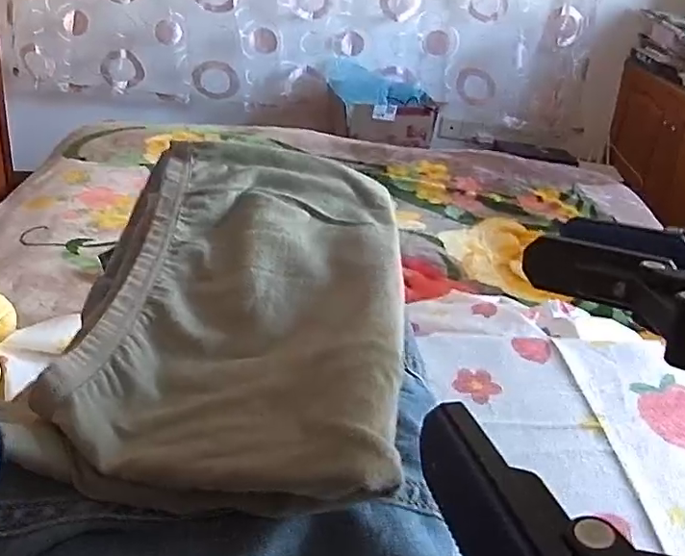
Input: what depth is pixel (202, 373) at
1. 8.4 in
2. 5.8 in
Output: 1.
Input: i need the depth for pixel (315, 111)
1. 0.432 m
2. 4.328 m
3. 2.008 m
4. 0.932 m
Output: 3.
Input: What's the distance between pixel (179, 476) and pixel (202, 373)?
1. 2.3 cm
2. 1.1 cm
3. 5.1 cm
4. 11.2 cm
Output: 3.
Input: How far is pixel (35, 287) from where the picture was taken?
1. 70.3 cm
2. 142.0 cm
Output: 1.
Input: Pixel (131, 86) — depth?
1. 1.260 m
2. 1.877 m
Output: 2.
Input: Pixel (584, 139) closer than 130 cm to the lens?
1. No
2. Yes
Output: 1.
